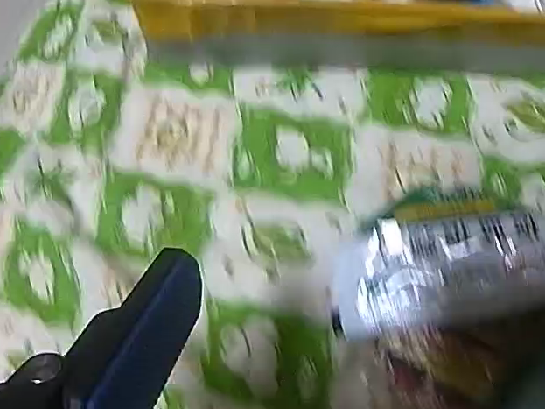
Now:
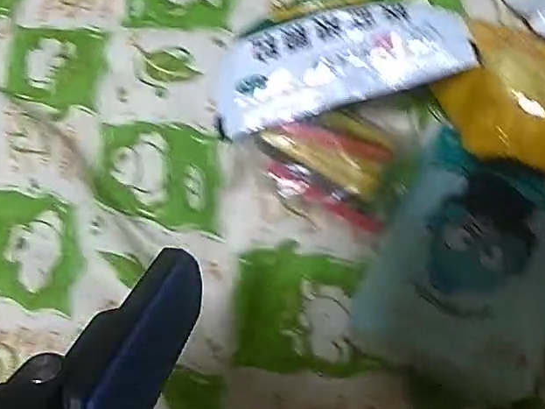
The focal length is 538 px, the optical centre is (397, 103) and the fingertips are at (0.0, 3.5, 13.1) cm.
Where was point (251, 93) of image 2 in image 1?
[372, 294]
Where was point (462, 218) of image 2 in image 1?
out of view
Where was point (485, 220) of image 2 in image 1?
out of view
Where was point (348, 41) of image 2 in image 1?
[478, 258]
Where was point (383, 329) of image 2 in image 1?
out of view
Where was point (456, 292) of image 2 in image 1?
out of view
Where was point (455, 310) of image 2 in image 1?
out of view
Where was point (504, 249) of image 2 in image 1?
out of view
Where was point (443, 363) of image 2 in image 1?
out of view
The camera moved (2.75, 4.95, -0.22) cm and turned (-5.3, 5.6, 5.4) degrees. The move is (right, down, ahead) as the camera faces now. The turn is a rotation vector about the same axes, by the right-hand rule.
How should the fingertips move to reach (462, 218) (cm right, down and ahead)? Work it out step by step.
Same point in image 1: out of view, so can't triangulate
Depth by eye: about 15.2 cm
Right of the camera = (x - centre x) * depth / focal length = (462 - 397) * 15.2 / 538 = 1.8 cm
Down from the camera = (y - centre y) * depth / focal length = (218 - 103) * 15.2 / 538 = 3.2 cm
From the fingertips = (right, down, depth) - fingertips = (1.8, 3.2, 15.2) - (0.0, 3.5, 13.1) = (1.8, -0.3, 2.1) cm
Is that point where the fingertips would close? no
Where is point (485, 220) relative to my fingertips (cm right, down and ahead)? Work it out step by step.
Same point in image 1: out of view, so can't triangulate
Depth by eye: about 15.3 cm
Right of the camera = (x - centre x) * depth / focal length = (485 - 397) * 15.3 / 538 = 2.5 cm
Down from the camera = (y - centre y) * depth / focal length = (220 - 103) * 15.3 / 538 = 3.3 cm
From the fingertips = (right, down, depth) - fingertips = (2.5, 3.3, 15.3) - (0.0, 3.5, 13.1) = (2.5, -0.2, 2.2) cm
Is that point where the fingertips would close? no
